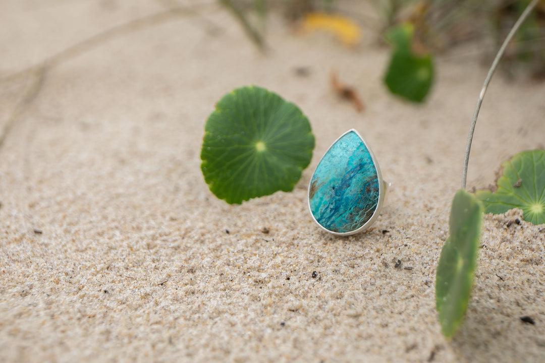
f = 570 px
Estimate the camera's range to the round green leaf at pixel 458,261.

About 5.3 inches.

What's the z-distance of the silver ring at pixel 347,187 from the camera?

About 6.4 inches.

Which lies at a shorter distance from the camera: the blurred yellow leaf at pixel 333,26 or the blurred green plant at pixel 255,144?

The blurred green plant.

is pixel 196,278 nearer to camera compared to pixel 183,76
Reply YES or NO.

YES.

